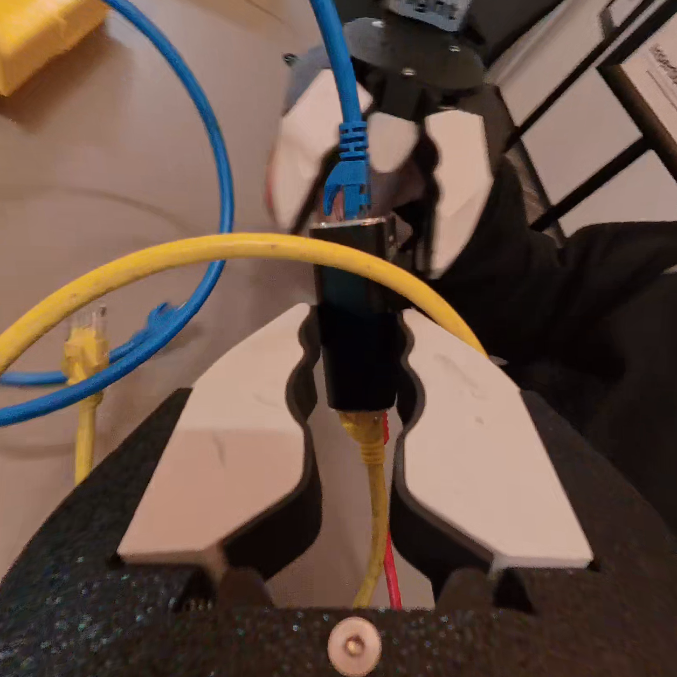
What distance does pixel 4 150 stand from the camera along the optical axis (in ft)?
0.888

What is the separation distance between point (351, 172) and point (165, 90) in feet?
1.048

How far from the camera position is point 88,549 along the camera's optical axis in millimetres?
64

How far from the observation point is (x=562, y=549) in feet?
0.199

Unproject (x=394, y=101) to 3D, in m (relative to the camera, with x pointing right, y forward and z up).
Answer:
(0.028, 0.214, 0.115)

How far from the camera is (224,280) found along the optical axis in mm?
311

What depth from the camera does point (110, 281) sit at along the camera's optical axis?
104 mm

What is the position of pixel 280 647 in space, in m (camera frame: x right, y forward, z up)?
(-0.006, 0.048, -0.035)

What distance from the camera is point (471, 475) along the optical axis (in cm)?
7.2

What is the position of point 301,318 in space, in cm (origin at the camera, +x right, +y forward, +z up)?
(-0.9, 11.8, 0.5)

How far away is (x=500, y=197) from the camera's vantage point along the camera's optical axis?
13.79 inches

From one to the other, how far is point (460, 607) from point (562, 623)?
0.013 metres

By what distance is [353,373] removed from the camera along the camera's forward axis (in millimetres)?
138

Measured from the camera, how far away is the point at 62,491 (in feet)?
0.668
